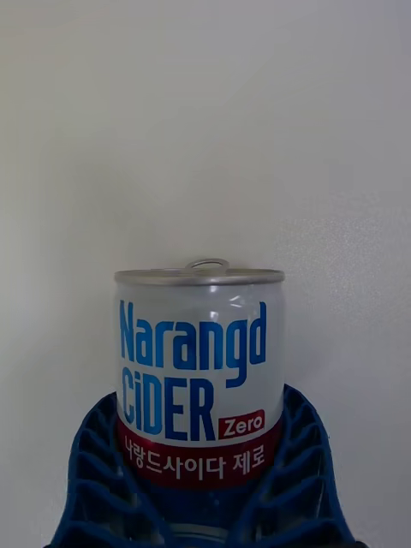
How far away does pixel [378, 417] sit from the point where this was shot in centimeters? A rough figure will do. 13 centimetres.
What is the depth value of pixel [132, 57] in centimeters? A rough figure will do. 14 centimetres.
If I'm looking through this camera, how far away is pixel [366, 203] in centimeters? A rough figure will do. 13 centimetres.
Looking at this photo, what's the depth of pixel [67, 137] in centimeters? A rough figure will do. 14 centimetres.
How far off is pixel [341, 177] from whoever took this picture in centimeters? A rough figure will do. 13 centimetres.
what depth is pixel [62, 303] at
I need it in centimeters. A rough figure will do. 14 centimetres.
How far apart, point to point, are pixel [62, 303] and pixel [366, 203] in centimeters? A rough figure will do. 13 centimetres.
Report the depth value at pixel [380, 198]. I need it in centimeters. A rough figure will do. 13 centimetres.
